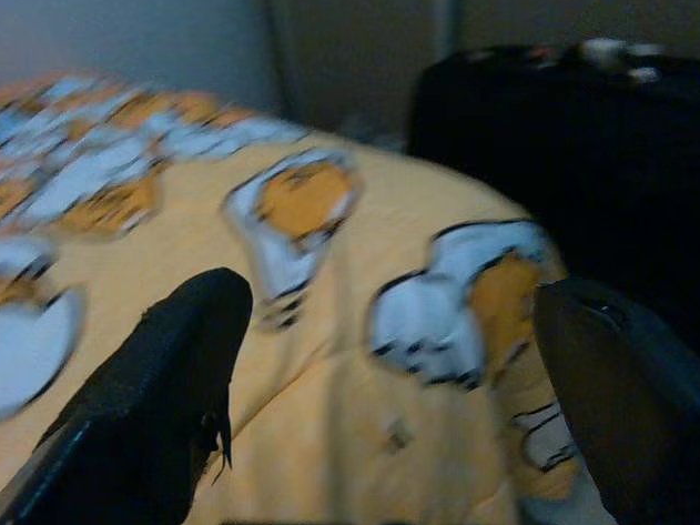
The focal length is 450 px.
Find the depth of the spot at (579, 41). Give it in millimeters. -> That's 996 millimeters.
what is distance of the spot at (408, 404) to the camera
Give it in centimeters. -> The camera is 27.7 centimeters from the spot at (408, 404).
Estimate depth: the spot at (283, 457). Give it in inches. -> I'd say 9.7 inches.
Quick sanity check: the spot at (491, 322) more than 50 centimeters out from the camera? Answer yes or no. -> No
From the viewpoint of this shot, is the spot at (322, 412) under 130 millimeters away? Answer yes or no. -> No
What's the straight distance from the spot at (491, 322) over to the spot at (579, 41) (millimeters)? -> Approximately 946 millimeters.
